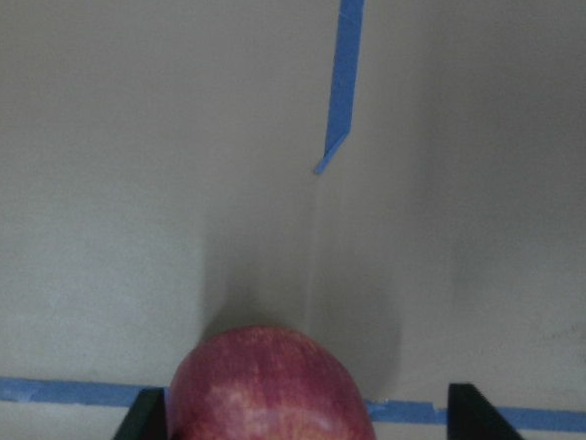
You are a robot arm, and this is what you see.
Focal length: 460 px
Input: How far must I translate sideways so my jaws align with the red apple near (x=261, y=397)?
Output: 1.4 cm to the left.
